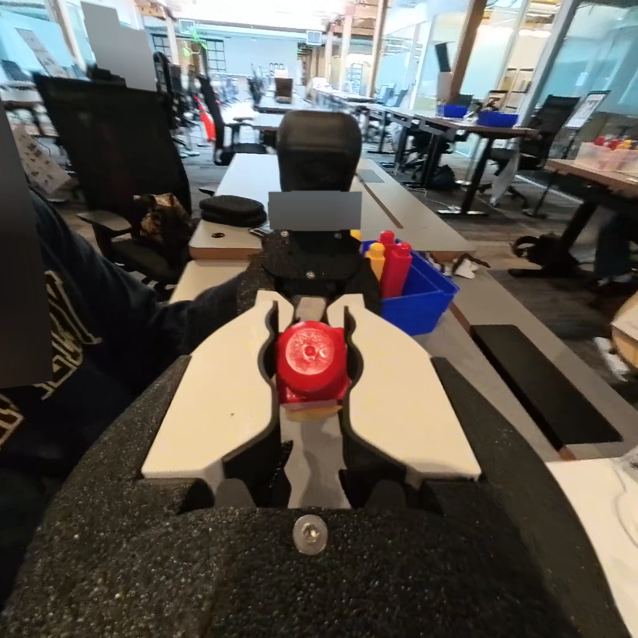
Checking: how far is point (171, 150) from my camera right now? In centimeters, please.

133.8

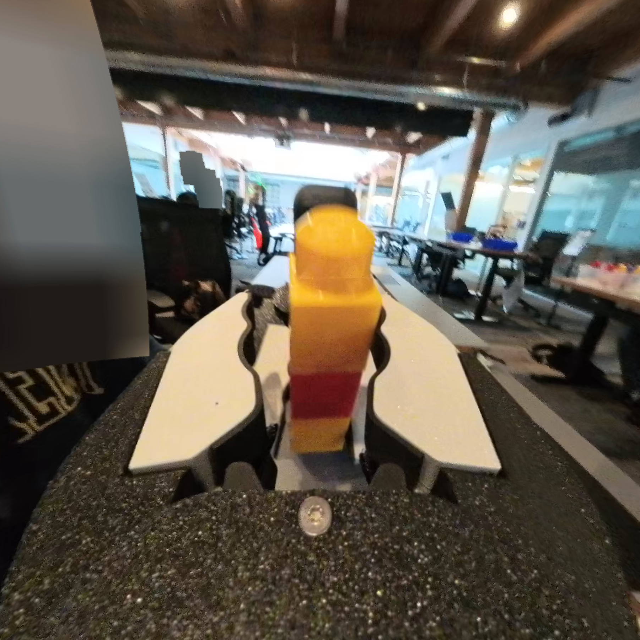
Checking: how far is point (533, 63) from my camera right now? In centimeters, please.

414.7

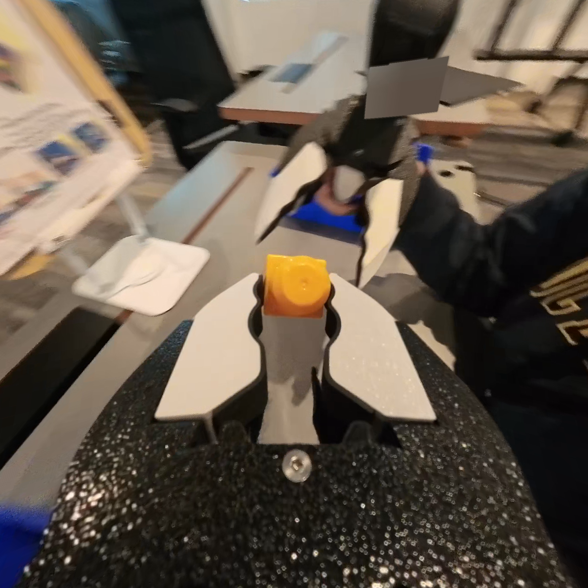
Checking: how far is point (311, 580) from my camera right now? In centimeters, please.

3.7

